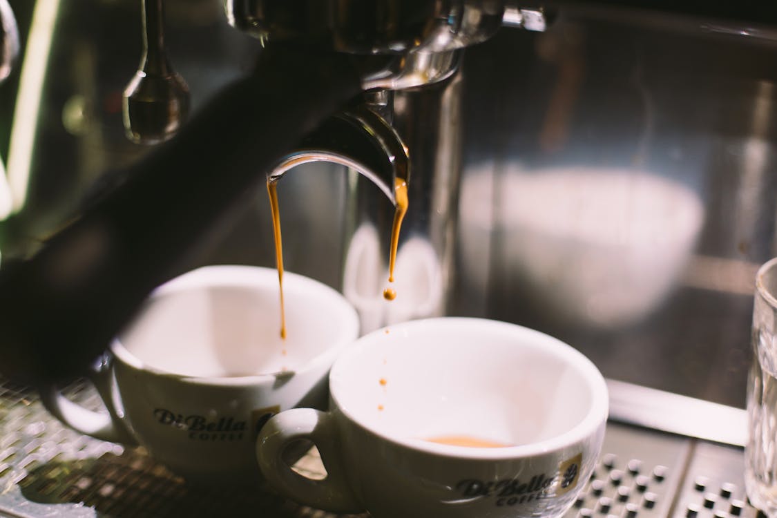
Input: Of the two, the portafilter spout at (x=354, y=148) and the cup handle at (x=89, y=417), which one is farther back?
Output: It's the cup handle.
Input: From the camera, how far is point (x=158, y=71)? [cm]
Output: Somewhere near 50.1 centimetres.
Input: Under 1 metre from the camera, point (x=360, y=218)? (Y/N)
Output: Y
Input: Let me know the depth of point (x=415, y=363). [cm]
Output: I'd estimate 55.2 centimetres.
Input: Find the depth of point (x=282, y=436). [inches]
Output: Close to 19.5 inches.
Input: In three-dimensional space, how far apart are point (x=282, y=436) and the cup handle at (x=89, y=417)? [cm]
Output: About 7.9 centimetres apart.
